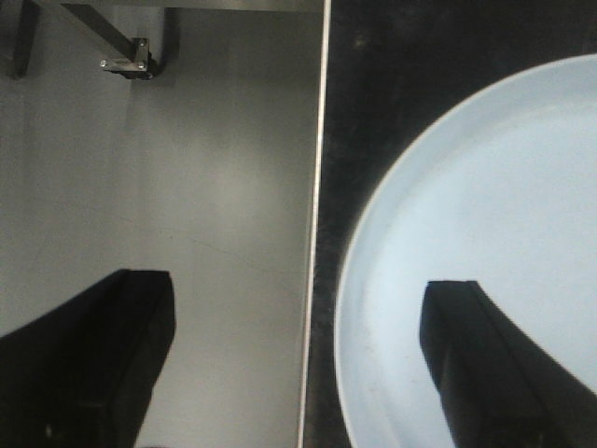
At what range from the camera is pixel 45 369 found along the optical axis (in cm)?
7.4

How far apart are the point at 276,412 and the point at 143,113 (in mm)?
728

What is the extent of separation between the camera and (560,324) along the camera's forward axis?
161mm

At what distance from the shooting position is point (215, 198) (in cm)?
104.5

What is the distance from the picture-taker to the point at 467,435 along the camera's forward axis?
8.2 centimetres

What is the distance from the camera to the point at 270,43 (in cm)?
106.9

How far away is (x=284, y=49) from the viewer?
1.063 m

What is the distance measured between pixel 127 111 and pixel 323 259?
1.025 metres

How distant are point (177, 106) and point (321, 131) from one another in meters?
0.960

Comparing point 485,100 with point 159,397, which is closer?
point 485,100

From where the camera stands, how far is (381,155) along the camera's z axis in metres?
0.174

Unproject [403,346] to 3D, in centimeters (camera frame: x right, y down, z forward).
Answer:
(4.1, 5.2, 16.6)

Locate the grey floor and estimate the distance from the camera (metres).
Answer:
(187, 187), 1.056 metres

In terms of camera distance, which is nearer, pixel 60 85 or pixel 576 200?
pixel 576 200

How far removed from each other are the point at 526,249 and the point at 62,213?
1.102 m

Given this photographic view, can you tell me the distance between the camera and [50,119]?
1113mm

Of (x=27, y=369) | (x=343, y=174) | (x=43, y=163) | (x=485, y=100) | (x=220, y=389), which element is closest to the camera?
(x=27, y=369)

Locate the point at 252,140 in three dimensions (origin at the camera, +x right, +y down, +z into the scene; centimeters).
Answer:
(-8.2, -13.9, 104.9)
